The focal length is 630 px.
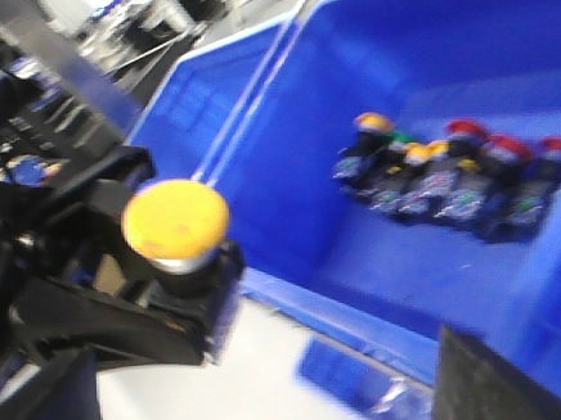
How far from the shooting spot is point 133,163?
330 millimetres

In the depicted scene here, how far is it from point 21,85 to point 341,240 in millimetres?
478

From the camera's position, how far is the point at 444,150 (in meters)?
0.601

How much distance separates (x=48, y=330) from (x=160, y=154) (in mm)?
912

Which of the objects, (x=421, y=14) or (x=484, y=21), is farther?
(x=421, y=14)

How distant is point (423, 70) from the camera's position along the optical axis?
69.9cm

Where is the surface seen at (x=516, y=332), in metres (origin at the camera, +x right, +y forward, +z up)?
(0.100, 0.276, -0.052)

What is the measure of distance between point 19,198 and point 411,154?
0.443 metres

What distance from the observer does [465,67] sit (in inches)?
25.76

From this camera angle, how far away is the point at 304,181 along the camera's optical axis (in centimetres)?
69.6

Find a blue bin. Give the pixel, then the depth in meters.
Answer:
(463, 75), 0.668 meters

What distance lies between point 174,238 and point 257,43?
0.688m

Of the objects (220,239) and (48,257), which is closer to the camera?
(220,239)

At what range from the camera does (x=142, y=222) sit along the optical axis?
22.3 cm

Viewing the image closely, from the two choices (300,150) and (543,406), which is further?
(300,150)

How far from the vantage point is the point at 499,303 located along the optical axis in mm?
502

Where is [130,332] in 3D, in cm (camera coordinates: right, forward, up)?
(-5.8, 24.5, -4.8)

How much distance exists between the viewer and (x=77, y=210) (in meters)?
0.289
